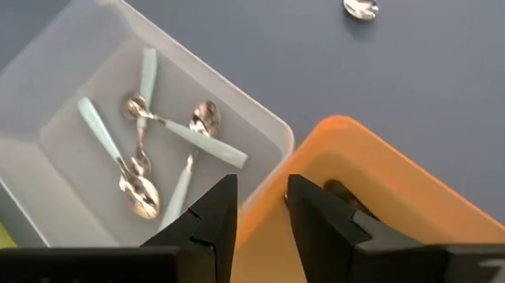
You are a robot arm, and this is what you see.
Teleop check — nudging the hand 200 mm forward, would it still be short of the brown bin seen at 347,138? Answer yes or no.
no
Sideways move to line up with the brown bin seen at 347,138, please. In mm, please. Tell me briefly.
69 mm right.
